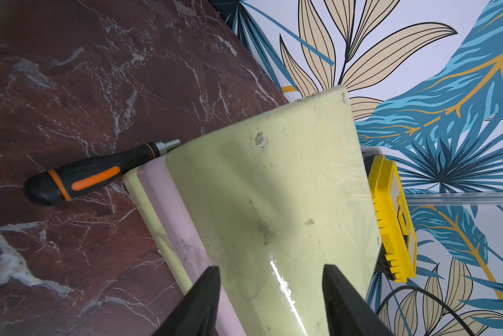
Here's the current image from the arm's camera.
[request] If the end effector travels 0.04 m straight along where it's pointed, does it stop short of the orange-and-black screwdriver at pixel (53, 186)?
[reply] yes
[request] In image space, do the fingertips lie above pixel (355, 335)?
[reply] yes
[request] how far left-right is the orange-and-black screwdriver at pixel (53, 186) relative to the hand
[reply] left: 0.206 m
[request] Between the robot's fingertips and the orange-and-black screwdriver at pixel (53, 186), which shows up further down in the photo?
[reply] the robot's fingertips
